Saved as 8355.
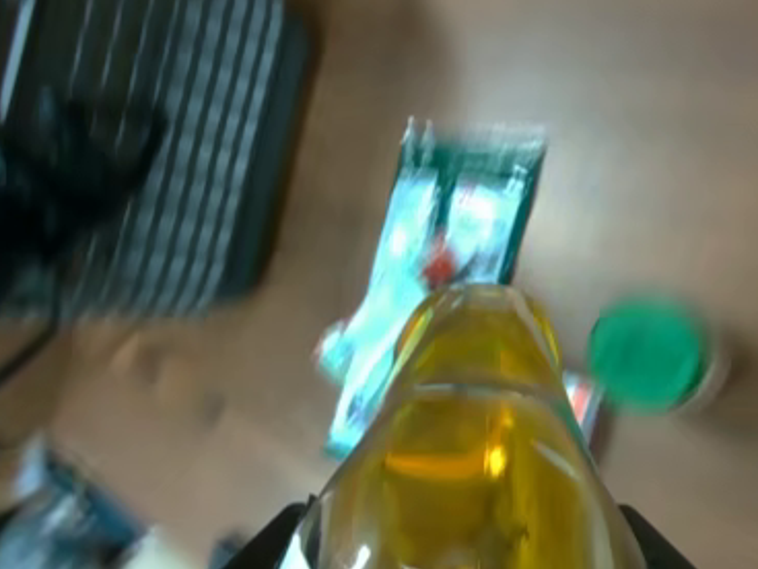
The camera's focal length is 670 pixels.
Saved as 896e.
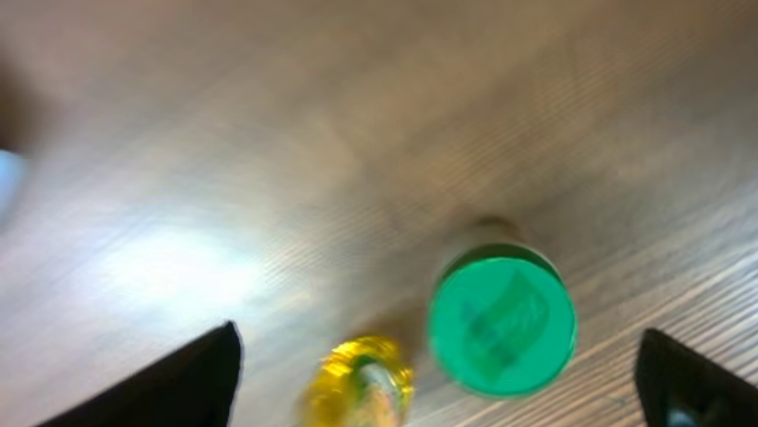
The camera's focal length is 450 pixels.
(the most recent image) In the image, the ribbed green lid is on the right.
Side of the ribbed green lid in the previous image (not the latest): right.
